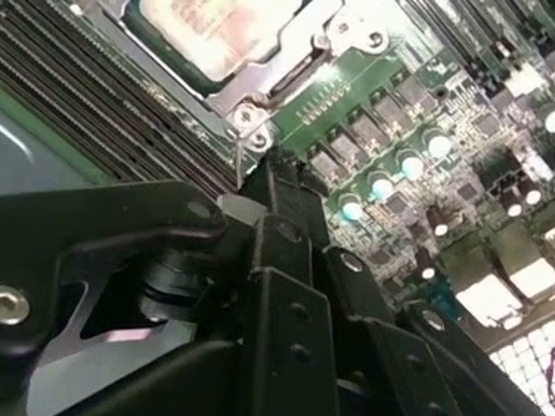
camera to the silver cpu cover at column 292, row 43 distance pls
20.0cm
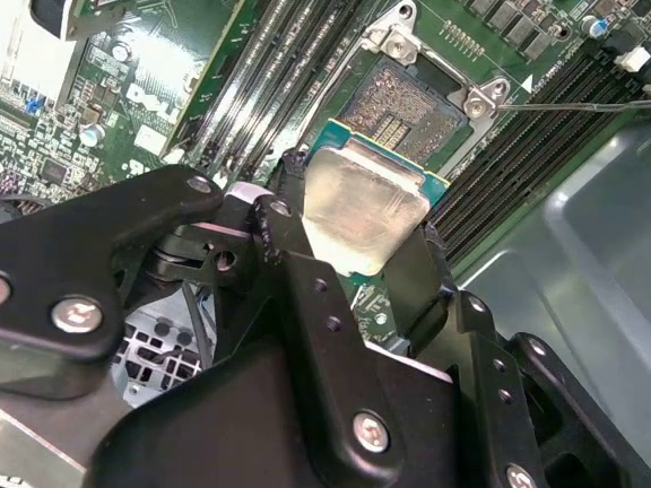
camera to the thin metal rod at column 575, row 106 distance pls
20.1cm
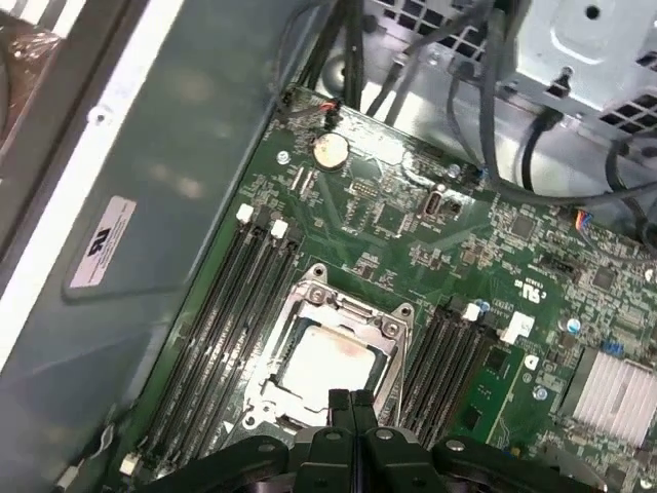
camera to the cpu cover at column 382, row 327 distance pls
23.1cm
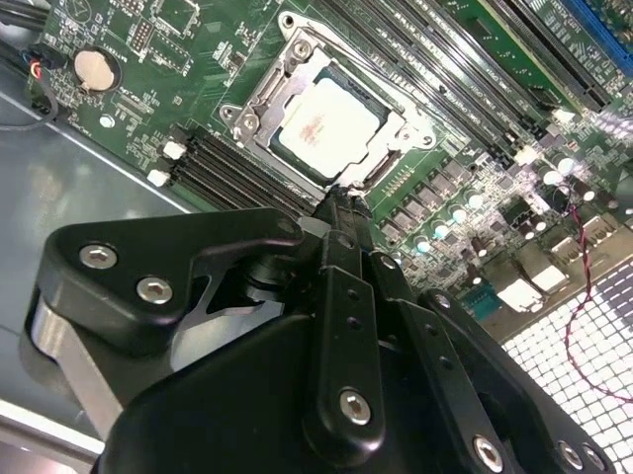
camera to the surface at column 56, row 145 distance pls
21.3cm
